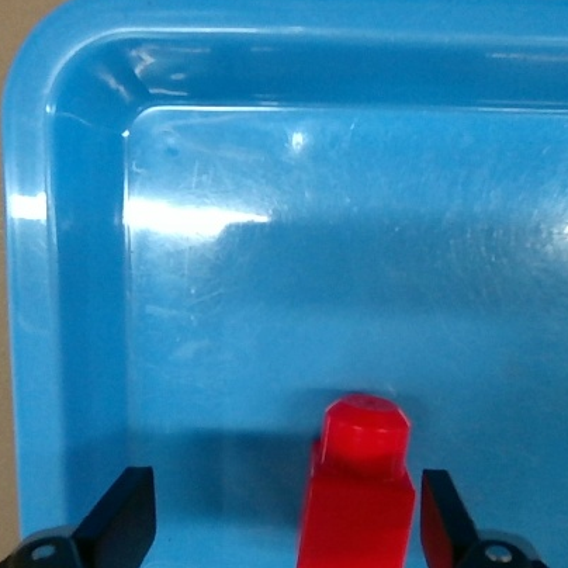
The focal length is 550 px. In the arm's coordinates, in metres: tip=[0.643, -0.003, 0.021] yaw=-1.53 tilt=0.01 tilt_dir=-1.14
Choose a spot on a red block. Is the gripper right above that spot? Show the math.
Red block: pixel (355, 525)
Spot straight below the gripper: (289, 481)
Offset right in the picture ≈ 0.021 m
Offset up in the picture ≈ -0.001 m
Picture right, in the arm's axes = (cos(yaw), sin(yaw)) = (cos(-1.53), sin(-1.53)) = (0.041, -0.999)
Picture up, in the arm's axes = (-sin(yaw), cos(yaw)) = (0.999, 0.041)
Move = offset right × picture right + offset up × picture up = 0.021 × (0.041, -0.999) + (-0.001) × (0.999, 0.041) = (0.000, -0.021) m
New position = tip + move = (0.643, -0.003) + (0.000, -0.021) = (0.643, -0.024) m
Distance to move = √(0.000² + (-0.021)²) = 0.021 m
Lined up (within 0.02 m)? 0.021 ≥ 0.02, so no
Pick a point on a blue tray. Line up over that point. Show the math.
Blue tray: pixel (79, 314)
Spot straight below the gripper: (289, 481)
Offset right in the picture ≈ -0.059 m
Offset up in the picture ≈ 0.061 m
Picture right, in the arm's axes = (cos(yaw), sin(yaw)) = (cos(-1.53), sin(-1.53)) = (0.041, -0.999)
Picture up, in the arm's axes = (-sin(yaw), cos(yaw)) = (0.999, 0.041)
Move = offset right × picture right + offset up × picture up = -0.059 × (0.041, -0.999) + 0.061 × (0.999, 0.041) = (0.059, 0.061) m
New position = tip + move = (0.643, -0.003) + (0.059, 0.061) = (0.702, 0.058) m
Distance to move = √(0.059² + 0.061²) = 0.085 m
Already lined up (within 0.02 m)? 0.085 ≥ 0.02, so no
